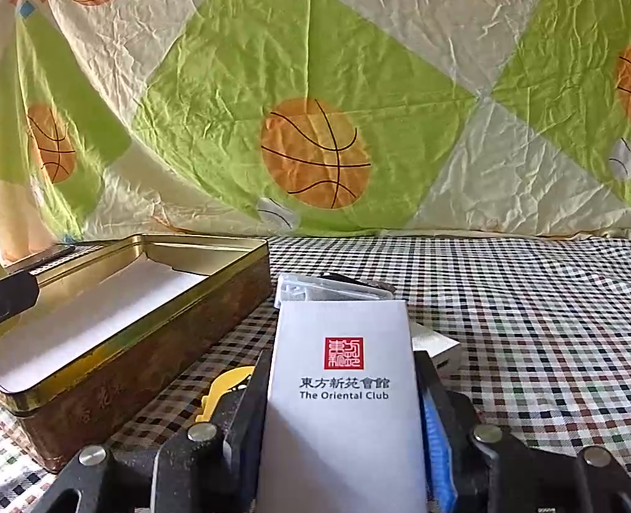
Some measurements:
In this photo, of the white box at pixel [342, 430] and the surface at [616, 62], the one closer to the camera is the white box at pixel [342, 430].
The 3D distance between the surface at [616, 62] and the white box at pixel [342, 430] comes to 64.4 cm.
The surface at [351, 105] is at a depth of 48.1 cm.
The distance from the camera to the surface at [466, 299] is 32.8 cm.
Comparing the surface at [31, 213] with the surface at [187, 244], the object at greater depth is the surface at [31, 213].
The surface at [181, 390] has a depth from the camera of 21.8 cm.
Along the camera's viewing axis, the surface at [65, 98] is 53.8 cm out.
